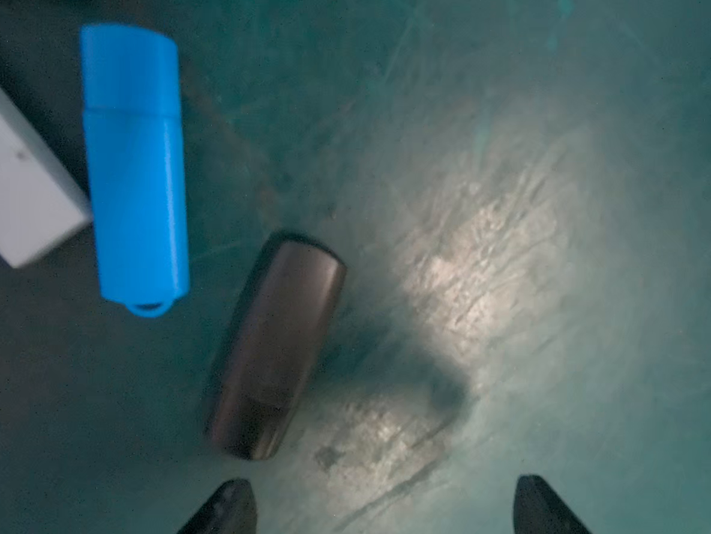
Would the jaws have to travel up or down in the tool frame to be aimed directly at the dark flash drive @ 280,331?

Up.

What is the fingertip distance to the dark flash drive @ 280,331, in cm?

About 4.0 centimetres.

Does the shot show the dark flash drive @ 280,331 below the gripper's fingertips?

No.

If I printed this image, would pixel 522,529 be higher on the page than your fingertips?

No.

